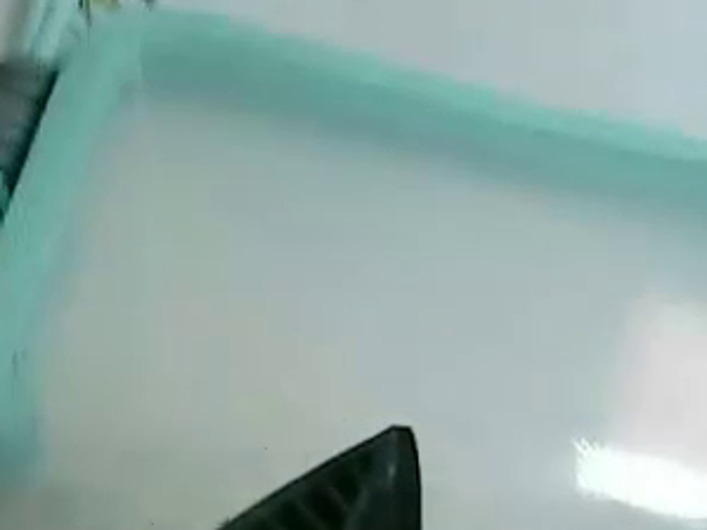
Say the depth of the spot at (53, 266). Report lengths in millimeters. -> Approximately 239 mm.
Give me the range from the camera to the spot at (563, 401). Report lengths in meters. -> About 0.251 m from the camera.
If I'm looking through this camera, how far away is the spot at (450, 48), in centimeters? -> The camera is 29.7 cm from the spot at (450, 48).
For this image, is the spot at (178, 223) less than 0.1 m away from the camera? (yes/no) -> no
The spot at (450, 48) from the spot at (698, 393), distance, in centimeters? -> 11.6 cm
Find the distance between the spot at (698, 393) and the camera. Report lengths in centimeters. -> About 26.0 cm.
